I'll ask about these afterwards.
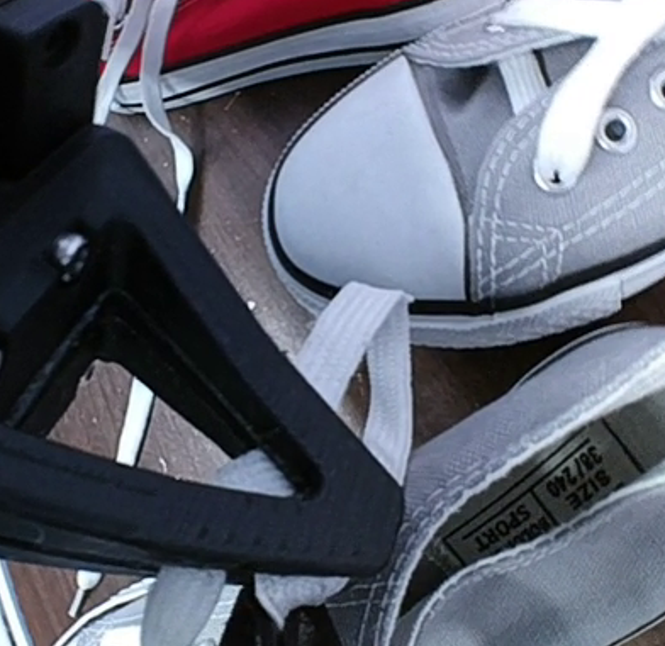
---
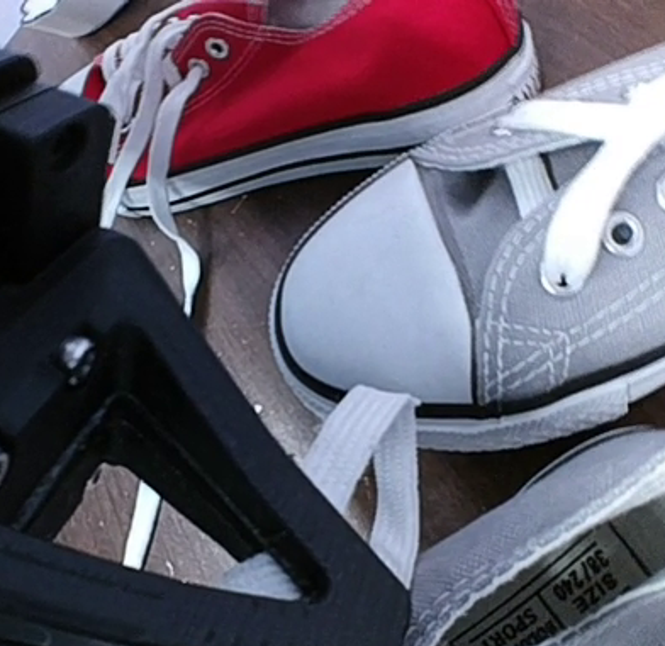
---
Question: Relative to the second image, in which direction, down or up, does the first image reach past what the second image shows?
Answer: Down

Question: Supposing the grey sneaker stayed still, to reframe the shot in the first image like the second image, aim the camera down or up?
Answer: Up

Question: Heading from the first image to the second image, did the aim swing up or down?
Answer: Up

